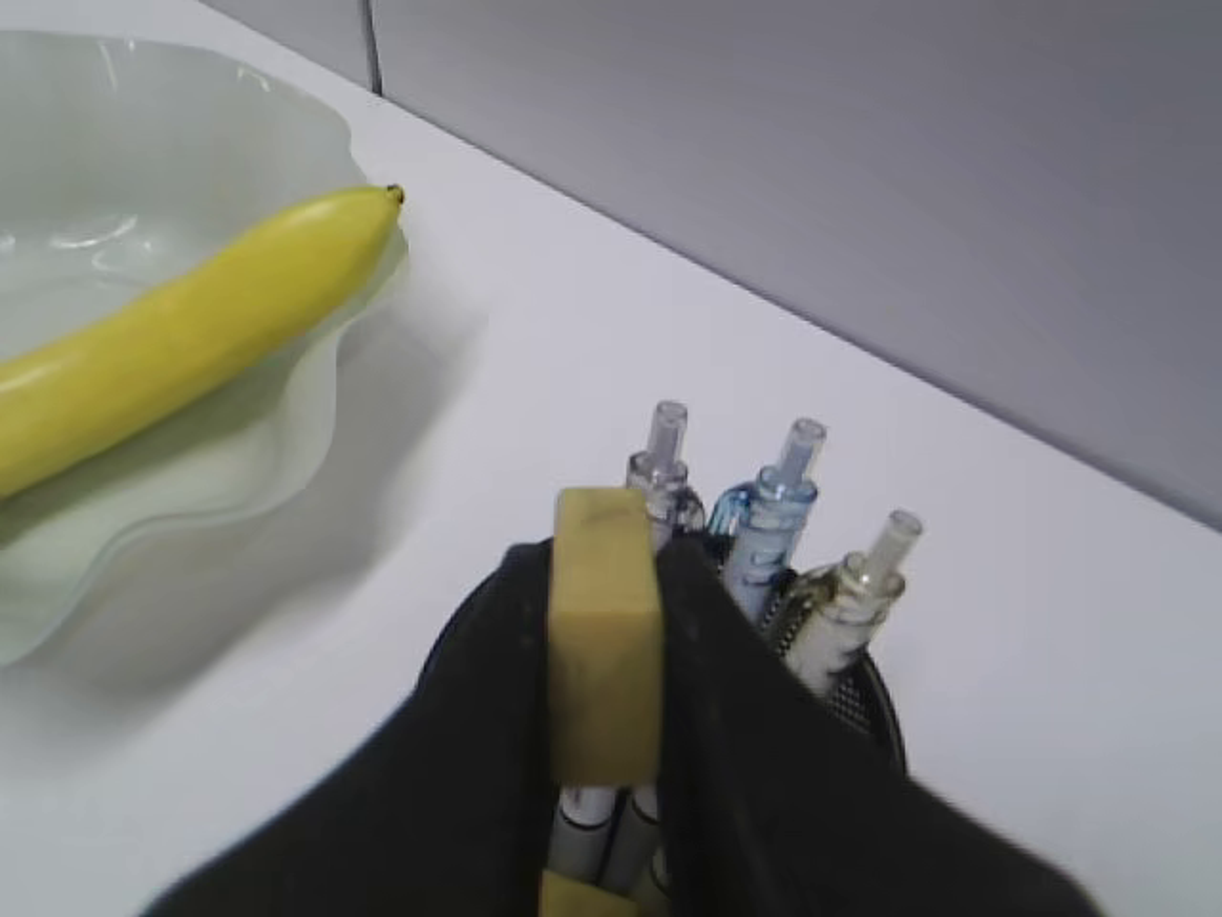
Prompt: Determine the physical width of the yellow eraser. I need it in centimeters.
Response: Around 1 cm

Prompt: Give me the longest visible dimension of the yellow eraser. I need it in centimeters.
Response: Around 4 cm

